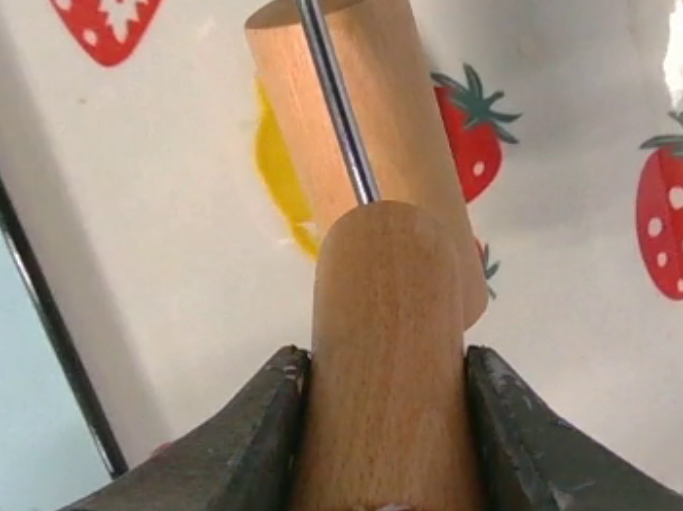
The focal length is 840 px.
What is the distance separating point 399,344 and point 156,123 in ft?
0.624

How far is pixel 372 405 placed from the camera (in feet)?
0.380

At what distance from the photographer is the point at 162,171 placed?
29.5cm

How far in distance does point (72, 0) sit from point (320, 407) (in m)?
0.205

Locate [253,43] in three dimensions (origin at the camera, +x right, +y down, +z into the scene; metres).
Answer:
(-0.020, -0.050, 0.199)

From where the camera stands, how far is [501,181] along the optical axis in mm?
327

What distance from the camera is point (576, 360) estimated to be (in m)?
0.351

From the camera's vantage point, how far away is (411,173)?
202mm

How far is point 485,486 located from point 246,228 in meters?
0.204

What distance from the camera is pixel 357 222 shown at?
0.149 metres

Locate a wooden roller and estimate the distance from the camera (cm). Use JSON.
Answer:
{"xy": [386, 438], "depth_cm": 11.1}

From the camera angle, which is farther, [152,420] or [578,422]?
[578,422]

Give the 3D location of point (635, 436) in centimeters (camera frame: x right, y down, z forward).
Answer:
(13.1, 8.1, 36.5)

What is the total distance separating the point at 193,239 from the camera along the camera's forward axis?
302mm

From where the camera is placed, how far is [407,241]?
0.473ft

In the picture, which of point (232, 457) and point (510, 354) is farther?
point (510, 354)

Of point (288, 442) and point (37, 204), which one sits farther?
point (37, 204)

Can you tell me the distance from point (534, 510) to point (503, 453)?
0.017 meters
